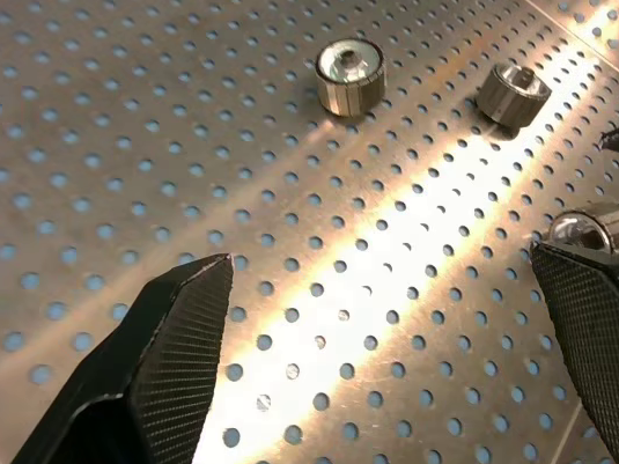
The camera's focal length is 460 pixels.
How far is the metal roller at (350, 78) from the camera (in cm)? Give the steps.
True size ≈ 4.8 cm
Endpoints: (350, 38), (350, 116)
Size in pixels = 116 - 38 = 78 px
Depth = focal length × true size / size in pixels = 460 × 4.8 / 78 = 28.3 cm
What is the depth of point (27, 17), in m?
0.270
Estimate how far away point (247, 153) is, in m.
0.270
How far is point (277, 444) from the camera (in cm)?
20.3
